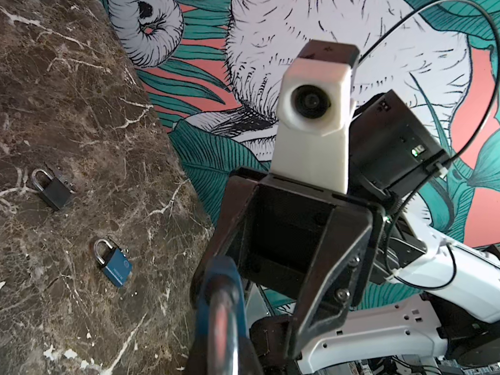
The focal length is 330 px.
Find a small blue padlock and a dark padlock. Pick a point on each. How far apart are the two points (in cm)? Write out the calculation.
Small blue padlock: pixel (114, 263), depth ~ 42.8 cm
Dark padlock: pixel (56, 195), depth ~ 39.5 cm
Offset in the image plane ~ 10.5 cm
Depth offset = 42.8 - 39.5 = 3.3 cm
Distance = sqrt(offset in the image plane**2 + depth offset**2) = sqrt(10.5**2 + 3.3**2) = 11.0 cm
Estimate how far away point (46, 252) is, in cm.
36.6
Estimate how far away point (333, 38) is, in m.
0.672
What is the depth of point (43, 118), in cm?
44.3
